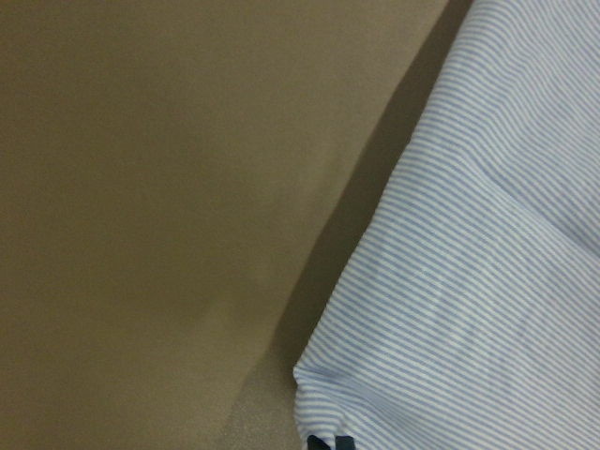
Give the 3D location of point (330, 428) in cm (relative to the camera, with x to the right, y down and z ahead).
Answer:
(1.0, 6.9, 15.0)

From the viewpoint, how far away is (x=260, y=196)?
0.161 metres

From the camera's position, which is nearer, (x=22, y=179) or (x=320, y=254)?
(x=22, y=179)

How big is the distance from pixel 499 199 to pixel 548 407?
9.2 cm

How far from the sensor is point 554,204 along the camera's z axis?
17.9cm

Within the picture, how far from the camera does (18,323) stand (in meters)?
0.145

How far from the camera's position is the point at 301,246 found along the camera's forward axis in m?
0.167

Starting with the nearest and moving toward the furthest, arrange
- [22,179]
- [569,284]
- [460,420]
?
[22,179], [460,420], [569,284]

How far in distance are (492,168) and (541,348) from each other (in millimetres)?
78

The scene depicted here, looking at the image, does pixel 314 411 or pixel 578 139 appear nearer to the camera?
pixel 314 411

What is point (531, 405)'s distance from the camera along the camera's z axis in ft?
0.584

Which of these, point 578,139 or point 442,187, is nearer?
point 442,187

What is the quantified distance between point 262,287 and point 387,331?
4.9cm

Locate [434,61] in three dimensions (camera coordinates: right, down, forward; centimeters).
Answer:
(5.4, -6.6, 17.4)

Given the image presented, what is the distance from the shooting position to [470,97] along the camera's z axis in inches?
6.39

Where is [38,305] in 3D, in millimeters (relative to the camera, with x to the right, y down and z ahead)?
(-88, 26, 146)

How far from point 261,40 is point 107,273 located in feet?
0.322

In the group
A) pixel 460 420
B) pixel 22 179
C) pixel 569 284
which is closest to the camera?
pixel 22 179

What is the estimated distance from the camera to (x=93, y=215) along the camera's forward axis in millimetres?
148

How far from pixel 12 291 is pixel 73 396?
0.138ft

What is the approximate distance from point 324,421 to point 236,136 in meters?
0.105

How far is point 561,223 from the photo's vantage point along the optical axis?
182 millimetres

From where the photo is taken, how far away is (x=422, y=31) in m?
0.171
